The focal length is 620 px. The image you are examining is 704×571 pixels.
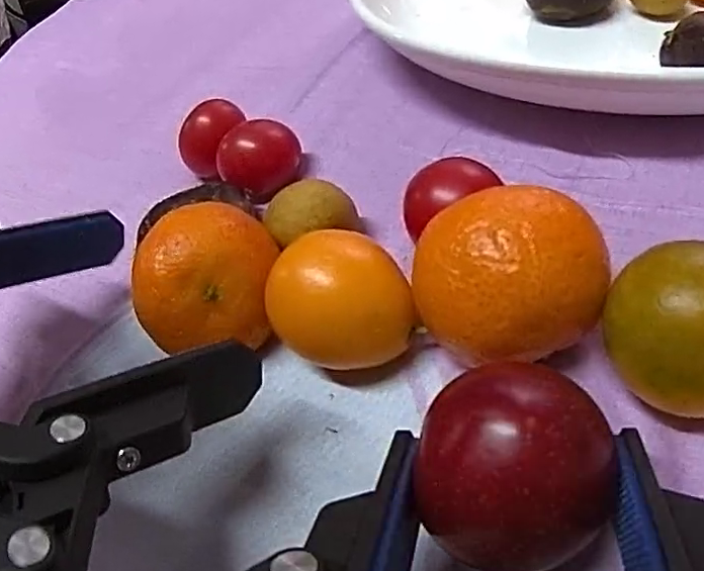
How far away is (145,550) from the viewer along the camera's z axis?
148mm

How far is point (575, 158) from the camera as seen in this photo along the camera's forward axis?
189 mm

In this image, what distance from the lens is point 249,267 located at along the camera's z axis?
0.163 m

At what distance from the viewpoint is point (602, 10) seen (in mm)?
235

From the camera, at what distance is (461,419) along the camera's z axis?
0.326 feet

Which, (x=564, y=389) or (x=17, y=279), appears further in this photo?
(x=17, y=279)

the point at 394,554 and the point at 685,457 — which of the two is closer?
the point at 394,554

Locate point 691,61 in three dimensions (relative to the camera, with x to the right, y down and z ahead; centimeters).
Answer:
(10.6, -7.5, 17.0)

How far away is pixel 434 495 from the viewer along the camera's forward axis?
99 mm

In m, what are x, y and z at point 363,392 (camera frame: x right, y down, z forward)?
(0.002, 0.027, 0.157)

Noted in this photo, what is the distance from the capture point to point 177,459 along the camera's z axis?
0.536ft

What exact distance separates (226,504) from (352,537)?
7.2 centimetres

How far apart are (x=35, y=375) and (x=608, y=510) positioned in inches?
7.69

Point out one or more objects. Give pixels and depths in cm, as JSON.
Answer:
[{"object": "green-orange citrus", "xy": [689, 328], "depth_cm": 10.5}, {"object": "dark red plum", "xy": [513, 467], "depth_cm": 9.2}]

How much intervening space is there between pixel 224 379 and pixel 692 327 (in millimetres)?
96

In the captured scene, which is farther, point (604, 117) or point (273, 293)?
point (604, 117)

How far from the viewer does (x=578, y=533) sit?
0.093 m

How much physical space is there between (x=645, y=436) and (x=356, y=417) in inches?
2.75
